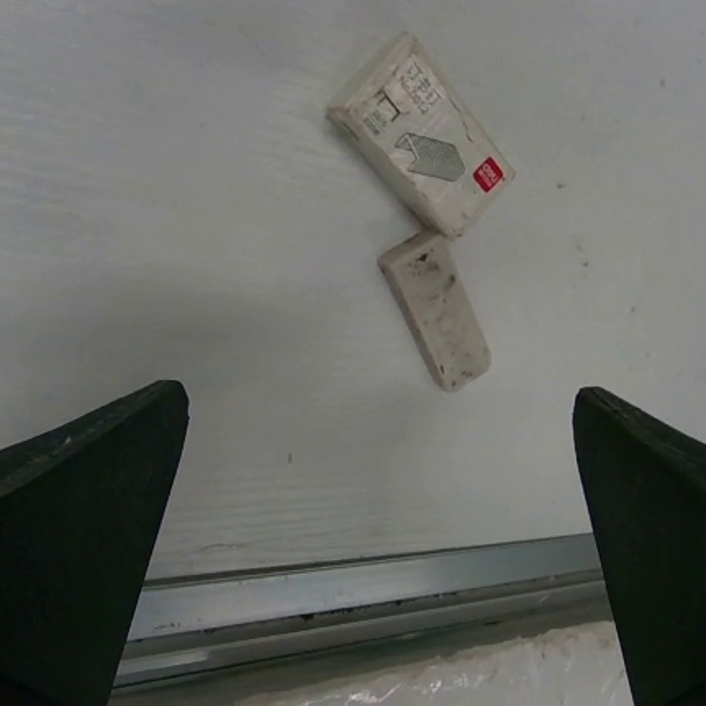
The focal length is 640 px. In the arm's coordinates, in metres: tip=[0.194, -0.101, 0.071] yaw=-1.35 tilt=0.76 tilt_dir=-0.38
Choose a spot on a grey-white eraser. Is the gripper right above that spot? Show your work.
Grey-white eraser: at (418, 267)
Going straight down, the gripper lands at: (292, 331)
Error right in the picture ≈ 0.039 m
Error up in the picture ≈ 0.018 m
Picture right, in the arm's axes = (cos(yaw), sin(yaw)) = (cos(-1.35), sin(-1.35)) = (0.219, -0.976)
Picture up, in the arm's axes = (-sin(yaw), cos(yaw)) = (0.976, 0.219)
Move = error right · picture right + error up · picture up = 0.039 · (0.219, -0.976) + 0.018 · (0.976, 0.219) = (0.026, -0.034) m
Target = tip + move = (0.194, -0.101) + (0.026, -0.034) = (0.220, -0.135) m
Distance to move = √(0.026² + (-0.034)²) = 0.043 m
Lined up (within 0.02 m)? 0.043 ≥ 0.02, so no
